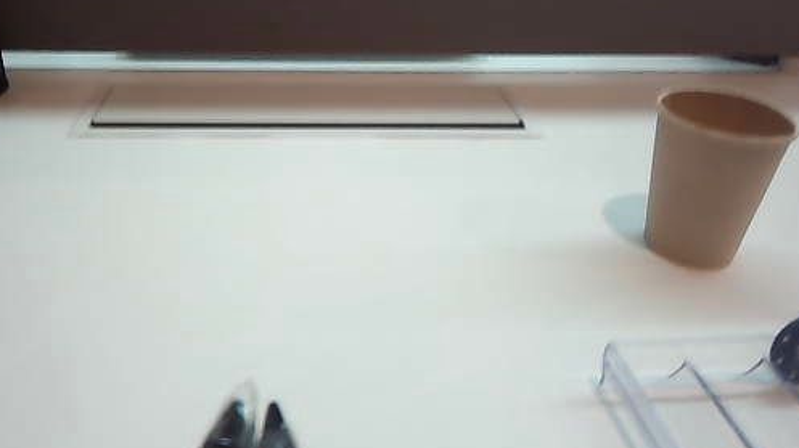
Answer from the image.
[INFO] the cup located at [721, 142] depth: 40 cm
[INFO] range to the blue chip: 35 cm
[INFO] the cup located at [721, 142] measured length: 11 cm
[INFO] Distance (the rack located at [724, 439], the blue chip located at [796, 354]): 6 cm
